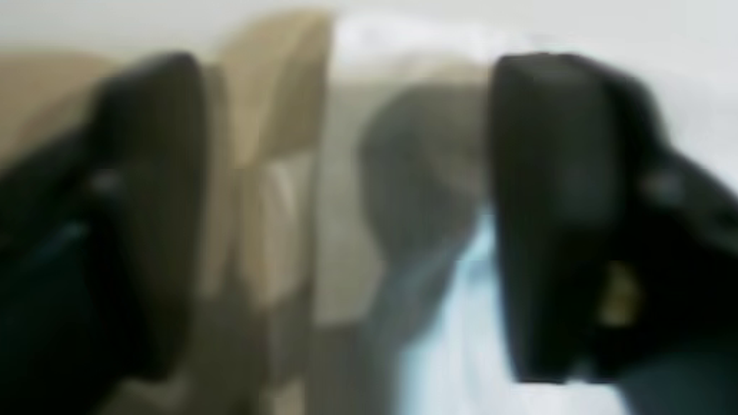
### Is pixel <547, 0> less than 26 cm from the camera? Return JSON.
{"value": true}

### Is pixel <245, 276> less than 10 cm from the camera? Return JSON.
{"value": false}

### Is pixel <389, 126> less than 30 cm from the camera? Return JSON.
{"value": true}

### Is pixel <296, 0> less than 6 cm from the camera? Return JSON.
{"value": false}

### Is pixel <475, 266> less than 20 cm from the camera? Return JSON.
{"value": true}

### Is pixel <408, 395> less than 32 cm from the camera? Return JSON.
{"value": true}

